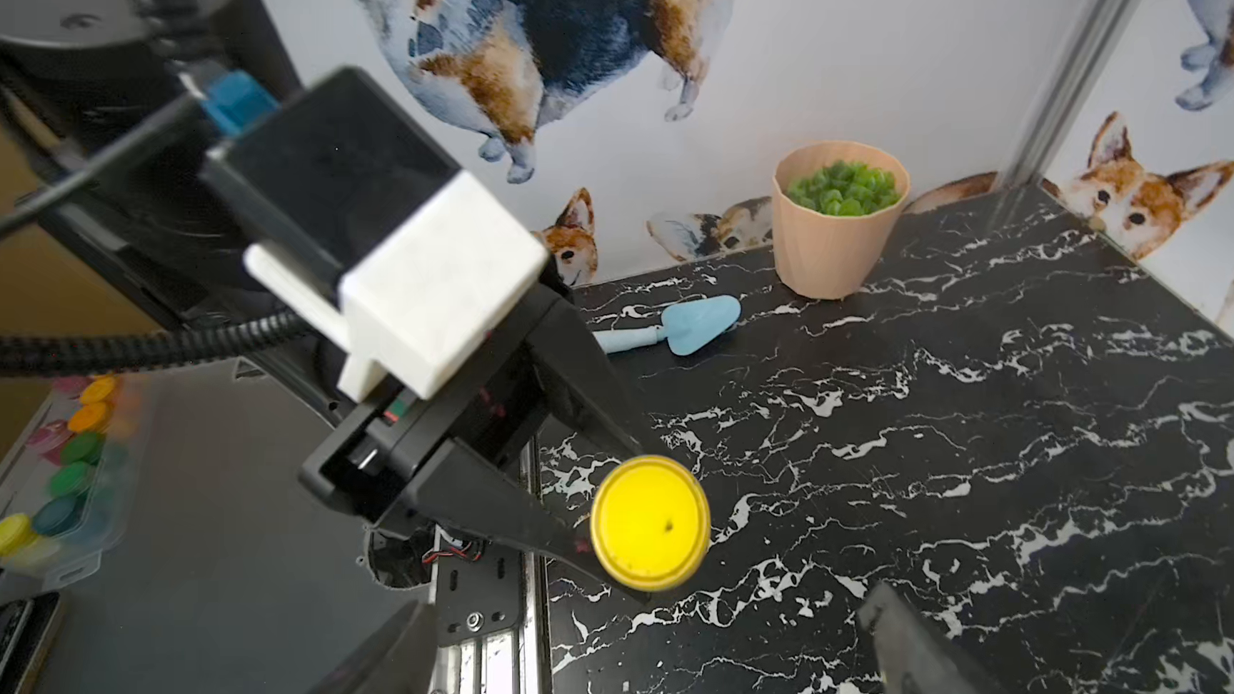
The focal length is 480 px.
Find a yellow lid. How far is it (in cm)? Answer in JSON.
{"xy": [650, 510], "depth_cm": 13.1}
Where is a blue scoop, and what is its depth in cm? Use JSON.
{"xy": [698, 320], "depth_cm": 53.9}
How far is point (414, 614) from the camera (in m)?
0.080
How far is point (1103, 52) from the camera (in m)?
0.549
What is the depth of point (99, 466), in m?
0.478
